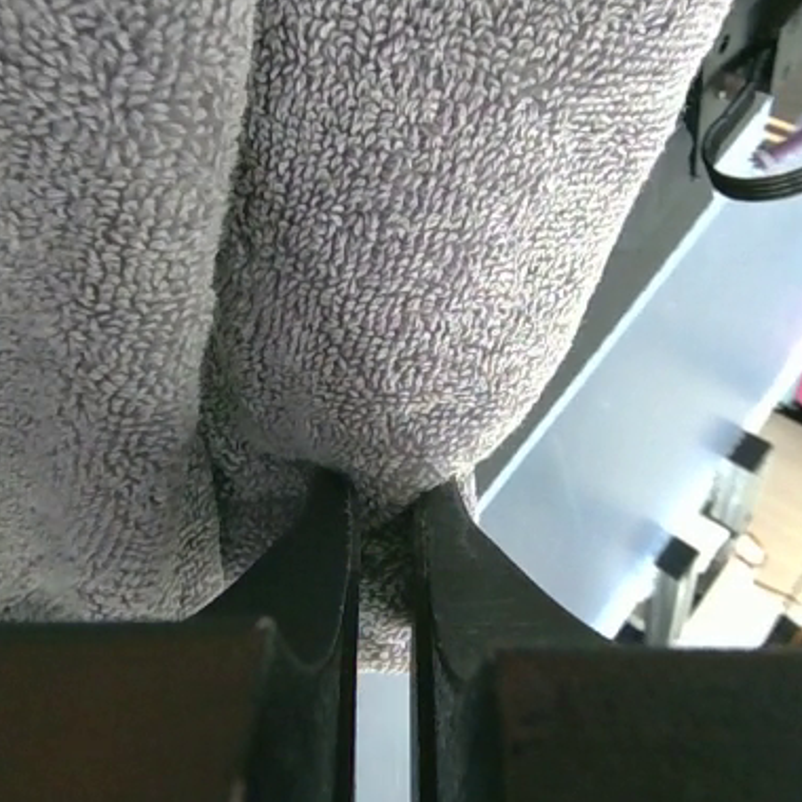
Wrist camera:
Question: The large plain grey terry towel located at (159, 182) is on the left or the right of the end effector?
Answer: left

